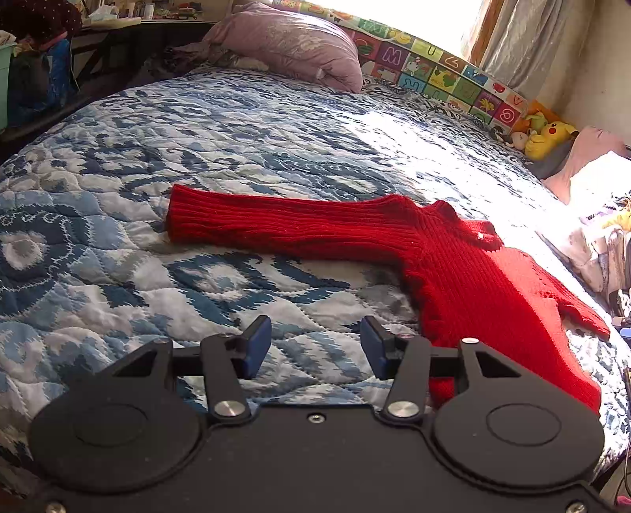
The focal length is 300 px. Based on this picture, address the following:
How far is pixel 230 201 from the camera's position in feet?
0.931

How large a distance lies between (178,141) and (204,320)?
32.0 centimetres

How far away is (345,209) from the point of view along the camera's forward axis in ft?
1.093

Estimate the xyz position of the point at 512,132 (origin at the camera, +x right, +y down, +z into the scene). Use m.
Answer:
(1.336, -0.840, 1.571)

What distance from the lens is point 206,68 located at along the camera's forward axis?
1.021 metres

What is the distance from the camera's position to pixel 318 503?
0.036 metres

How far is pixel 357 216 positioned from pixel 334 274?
90 mm

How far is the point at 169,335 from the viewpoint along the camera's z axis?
181 millimetres

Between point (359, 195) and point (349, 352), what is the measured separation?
0.257 m

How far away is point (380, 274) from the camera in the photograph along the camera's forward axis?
290mm

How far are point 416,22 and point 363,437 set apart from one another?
6.339 feet

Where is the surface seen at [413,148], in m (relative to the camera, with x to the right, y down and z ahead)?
(0.260, -0.288, 0.732)

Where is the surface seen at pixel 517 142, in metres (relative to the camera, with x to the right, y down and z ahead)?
(1.335, -0.752, 1.533)

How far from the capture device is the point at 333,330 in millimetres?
227

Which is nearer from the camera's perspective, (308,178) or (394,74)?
(308,178)

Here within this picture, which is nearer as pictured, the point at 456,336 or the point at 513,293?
the point at 456,336

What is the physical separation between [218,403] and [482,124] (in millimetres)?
2087

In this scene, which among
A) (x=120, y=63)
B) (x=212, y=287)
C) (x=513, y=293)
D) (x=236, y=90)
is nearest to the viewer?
(x=212, y=287)

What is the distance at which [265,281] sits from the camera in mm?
242

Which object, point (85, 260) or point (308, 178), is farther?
point (308, 178)

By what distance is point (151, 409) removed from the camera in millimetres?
53

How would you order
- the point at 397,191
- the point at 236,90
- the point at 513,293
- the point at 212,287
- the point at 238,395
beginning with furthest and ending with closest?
the point at 236,90
the point at 397,191
the point at 513,293
the point at 212,287
the point at 238,395

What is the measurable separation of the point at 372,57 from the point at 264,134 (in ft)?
4.603
